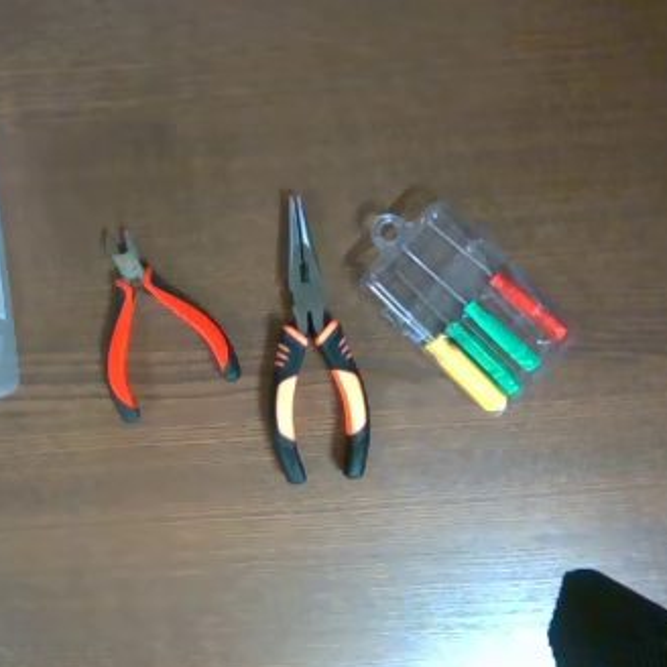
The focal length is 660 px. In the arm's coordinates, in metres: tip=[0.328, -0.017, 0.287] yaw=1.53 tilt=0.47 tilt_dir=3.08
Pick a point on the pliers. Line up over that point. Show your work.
Pliers: pixel (135, 271)
Going straight down, the gripper lands at: (232, 438)
Offset right in the image ≈ -0.059 m
Offset up in the image ≈ 0.099 m
Image right, in the arm's axes = (cos(yaw), sin(yaw)) = (cos(1.53), sin(1.53)) = (0.041, 0.999)
Image up, in the arm's axes = (-sin(yaw), cos(yaw)) = (-0.999, 0.041)
Move = offset right × image right + offset up × image up = -0.059 × (0.041, 0.999) + 0.099 × (-0.999, 0.041) = (-0.101, -0.055) m
Target = tip + move = (0.328, -0.017) + (-0.101, -0.055) = (0.227, -0.072) m
Length of the move = √((-0.101)² + (-0.055)²) = 0.115 m
Already lined up (within 0.02 m)? 0.115 ≥ 0.02, so no
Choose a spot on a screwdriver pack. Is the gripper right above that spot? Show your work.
Screwdriver pack: pixel (460, 301)
Going straight down, the gripper lands at: (232, 438)
Offset right in the image ≈ 0.134 m
Offset up in the image ≈ 0.083 m
Image right, in the arm's axes = (cos(yaw), sin(yaw)) = (cos(1.53), sin(1.53)) = (0.041, 0.999)
Image up, in the arm's axes = (-sin(yaw), cos(yaw)) = (-0.999, 0.041)
Move = offset right × image right + offset up × image up = 0.134 × (0.041, 0.999) + 0.083 × (-0.999, 0.041) = (-0.077, 0.137) m
Target = tip + move = (0.328, -0.017) + (-0.077, 0.137) = (0.251, 0.120) m
Length of the move = √((-0.077)² + 0.137²) = 0.157 m
Lined up (within 0.02 m)? 0.157 ≥ 0.02, so no
